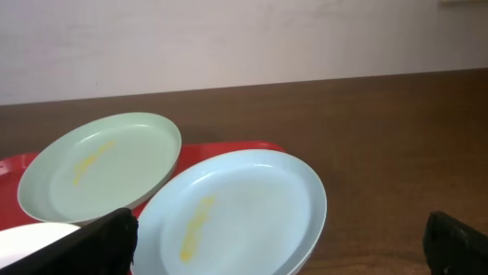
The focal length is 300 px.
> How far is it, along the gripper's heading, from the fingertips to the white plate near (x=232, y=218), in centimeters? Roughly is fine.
Approximately 16cm.
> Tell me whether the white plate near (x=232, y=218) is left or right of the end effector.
Left, no doubt.
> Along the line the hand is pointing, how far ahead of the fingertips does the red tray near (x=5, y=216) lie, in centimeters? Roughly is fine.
Something like 19cm.
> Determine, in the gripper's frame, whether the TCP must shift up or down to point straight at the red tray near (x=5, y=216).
Shift down.
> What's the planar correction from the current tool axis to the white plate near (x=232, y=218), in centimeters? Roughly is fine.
You'd move 5cm left and 15cm down.
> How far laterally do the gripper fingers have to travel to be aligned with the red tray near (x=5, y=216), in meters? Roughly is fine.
Just about 0.31m left.
